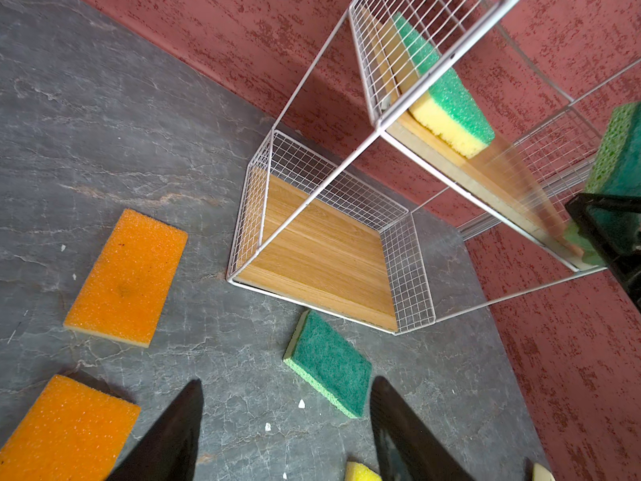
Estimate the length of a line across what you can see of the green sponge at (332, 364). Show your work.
True span ≈ 7.3 cm
Endpoints: (313, 387), (350, 344)
Span in the image = √((350 - 313)² + (387 - 344)²) = 57 px
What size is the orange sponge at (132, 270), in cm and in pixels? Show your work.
True span ≈ 11.5 cm
Endpoints: (105, 337), (154, 220)
Span in the image = √((154 - 105)² + (337 - 220)²) = 127 px
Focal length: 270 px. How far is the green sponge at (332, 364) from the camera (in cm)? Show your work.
Distance from the camera = focal length × true span / span in the image = 270 × 7.3 / 57 = 34.6 cm
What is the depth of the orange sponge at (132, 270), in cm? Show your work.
Distance from the camera = focal length × true span / span in the image = 270 × 11.5 / 127 = 24.4 cm
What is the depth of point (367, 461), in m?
0.327
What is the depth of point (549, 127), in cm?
58.8
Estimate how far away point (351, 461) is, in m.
0.306
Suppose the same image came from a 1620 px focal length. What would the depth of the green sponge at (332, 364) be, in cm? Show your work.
Distance from the camera = focal length × true span / span in the image = 1620 × 7.3 / 57 = 207.5 cm
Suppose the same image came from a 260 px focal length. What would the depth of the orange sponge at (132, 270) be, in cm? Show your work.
Distance from the camera = focal length × true span / span in the image = 260 × 11.5 / 127 = 23.5 cm
